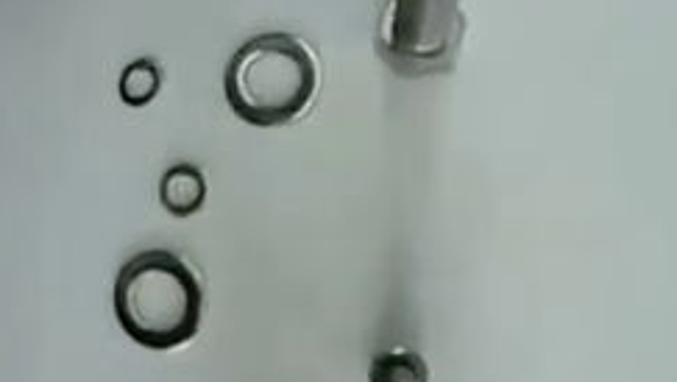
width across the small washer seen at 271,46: 3.4 cm
